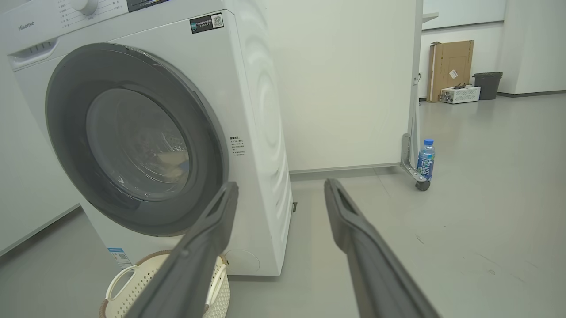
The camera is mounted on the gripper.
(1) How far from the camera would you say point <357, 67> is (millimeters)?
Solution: Roughly 993 mm.
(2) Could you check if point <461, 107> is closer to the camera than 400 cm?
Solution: yes
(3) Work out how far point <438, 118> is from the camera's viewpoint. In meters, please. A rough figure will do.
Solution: Point <438, 118> sits about 2.03 m away.
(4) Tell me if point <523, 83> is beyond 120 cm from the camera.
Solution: yes
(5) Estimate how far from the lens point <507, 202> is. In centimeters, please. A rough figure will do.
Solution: I'd say 83 cm.
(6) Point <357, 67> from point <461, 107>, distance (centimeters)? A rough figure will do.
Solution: It's about 203 cm.
